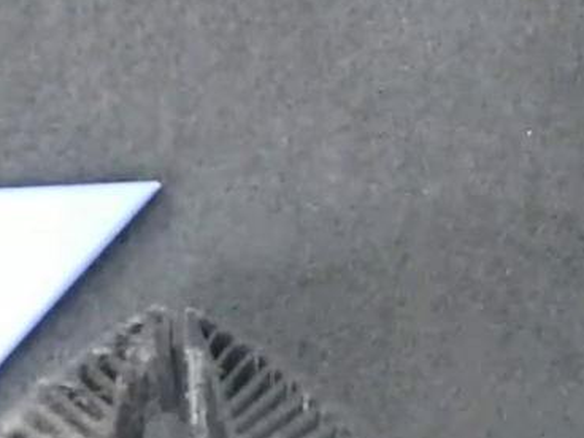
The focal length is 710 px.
Along the viewing direction, how far away is the point at 170,232?
(A) 13.8 cm (B) 48.6 cm (C) 25.9 cm (D) 91.3 cm
=> A
Along the viewing direction, how far away is the point at 169,273?
(A) 6.4 cm (B) 13.8 cm
=> B
Along the viewing direction, how far away is the point at 388,122?
(A) 30.5 cm (B) 14.6 cm
=> B
Along the viewing direction, how far away is the point at 487,288?
(A) 28.3 cm (B) 52.9 cm (C) 15.1 cm (D) 8.1 cm
=> C
Along the viewing direction, how far away is the point at 472,422?
(A) 31.6 cm (B) 15.1 cm
=> B
Along the viewing direction, how far away is the point at 70,422?
(A) 9.4 cm (B) 4.1 cm (C) 6.2 cm (D) 14.3 cm
=> A
